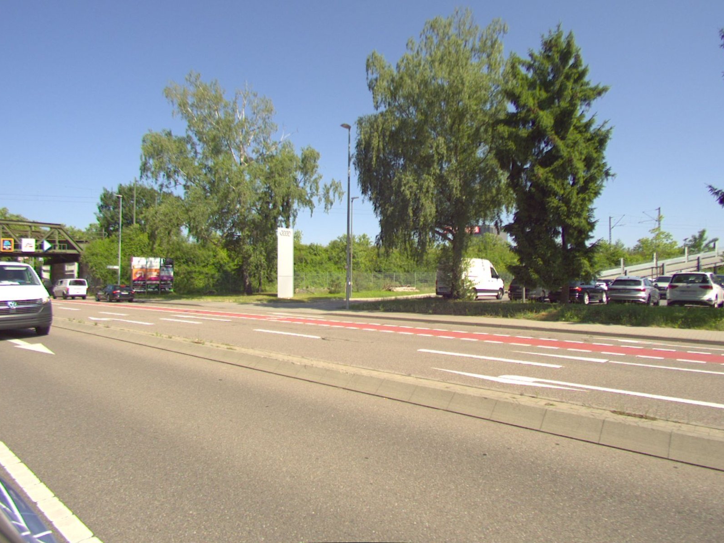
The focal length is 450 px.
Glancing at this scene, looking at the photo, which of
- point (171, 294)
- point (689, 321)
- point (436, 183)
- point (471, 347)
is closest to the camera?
point (471, 347)

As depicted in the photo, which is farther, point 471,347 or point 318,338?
point 318,338

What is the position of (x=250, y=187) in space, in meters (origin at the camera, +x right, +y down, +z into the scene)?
(-8.80, -6.45, 35.58)

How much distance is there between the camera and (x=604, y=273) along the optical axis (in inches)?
734

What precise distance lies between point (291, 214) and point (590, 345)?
34.4 meters

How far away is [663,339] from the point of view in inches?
536

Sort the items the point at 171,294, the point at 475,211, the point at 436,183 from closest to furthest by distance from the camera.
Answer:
the point at 436,183 < the point at 475,211 < the point at 171,294

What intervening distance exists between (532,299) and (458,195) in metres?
8.41

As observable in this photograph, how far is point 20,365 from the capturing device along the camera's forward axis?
7.77 meters

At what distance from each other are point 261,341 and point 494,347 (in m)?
5.44

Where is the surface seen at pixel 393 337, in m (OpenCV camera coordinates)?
(0.88, 1.76, 12.35)

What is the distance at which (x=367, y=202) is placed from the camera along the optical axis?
2431 centimetres

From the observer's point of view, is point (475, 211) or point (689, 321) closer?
point (689, 321)

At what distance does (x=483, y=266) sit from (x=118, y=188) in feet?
208

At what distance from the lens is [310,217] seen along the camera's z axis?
4083 cm

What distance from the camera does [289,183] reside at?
3762 cm

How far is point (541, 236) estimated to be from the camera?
19.0 meters

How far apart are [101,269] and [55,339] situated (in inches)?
1796

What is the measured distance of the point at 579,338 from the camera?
13.5m

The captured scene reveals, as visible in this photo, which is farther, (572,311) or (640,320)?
(572,311)

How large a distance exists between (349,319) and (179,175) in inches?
946

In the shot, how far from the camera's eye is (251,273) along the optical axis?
124ft

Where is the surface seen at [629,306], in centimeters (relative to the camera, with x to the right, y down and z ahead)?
(1155, 146, 1946)
